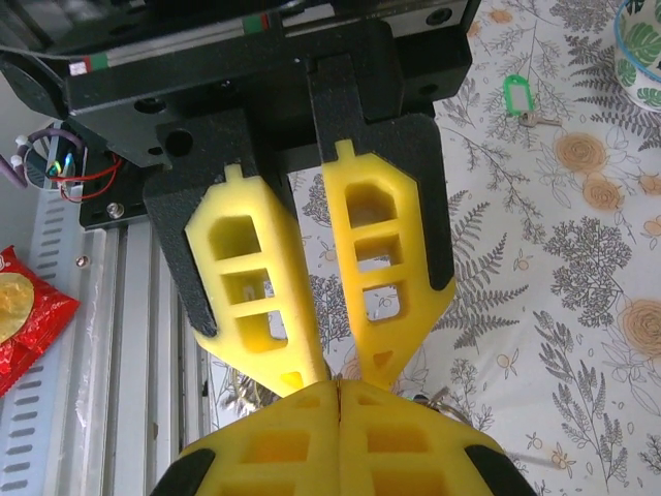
So how far is the spot at pixel (237,472) from the spot at pixel (567,436)? Report lengths in inches.

The spot at pixel (237,472) and the spot at pixel (567,436) sit about 10.4 in from each other.

Is the spot at pixel (363,399) nearer to the point the photo was taken from than the spot at pixel (301,284)? Return a boolean.

True

By what amount is the spot at pixel (495,111) deeper than the spot at pixel (237,472)? Report lengths in inches.

With the spot at pixel (237,472) set to zero depth, the spot at pixel (495,111) sits at 11.8 in.

From this vantage point, how far off is the spot at pixel (577,199)? Report lengths in inches.

Measured from the camera, the spot at pixel (577,199) is 12.4 in away.

